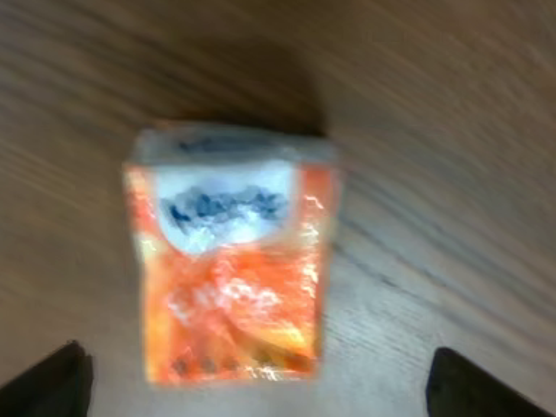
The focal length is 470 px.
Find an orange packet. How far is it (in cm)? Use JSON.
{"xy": [229, 186], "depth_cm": 11.9}
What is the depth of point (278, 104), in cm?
13.3
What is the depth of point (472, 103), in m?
0.14
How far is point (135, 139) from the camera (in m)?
0.14
